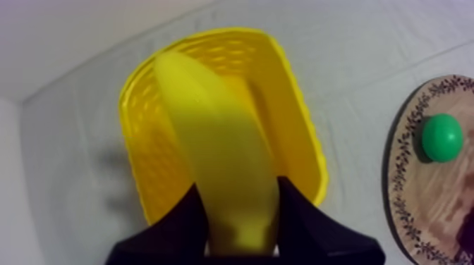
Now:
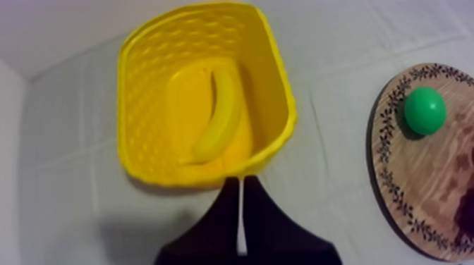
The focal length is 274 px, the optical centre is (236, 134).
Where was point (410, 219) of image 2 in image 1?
[417, 242]
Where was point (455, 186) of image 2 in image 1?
[460, 205]
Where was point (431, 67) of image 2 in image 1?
[450, 80]
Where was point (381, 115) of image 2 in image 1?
[399, 140]
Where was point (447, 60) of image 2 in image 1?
[466, 68]
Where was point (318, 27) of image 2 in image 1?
[333, 30]
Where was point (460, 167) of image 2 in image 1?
[467, 187]
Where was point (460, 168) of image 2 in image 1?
[467, 188]
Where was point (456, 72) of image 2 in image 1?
[473, 83]
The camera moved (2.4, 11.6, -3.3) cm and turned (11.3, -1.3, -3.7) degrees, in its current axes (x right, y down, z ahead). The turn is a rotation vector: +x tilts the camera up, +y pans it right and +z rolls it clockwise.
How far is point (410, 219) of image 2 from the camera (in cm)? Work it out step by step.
In image 1: (417, 242)
Lens distortion: too large to triangulate
Depth ≈ 29.5 cm
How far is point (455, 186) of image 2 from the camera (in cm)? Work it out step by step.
In image 1: (460, 205)
Lens distortion: too large to triangulate
Depth ≈ 30.6 cm
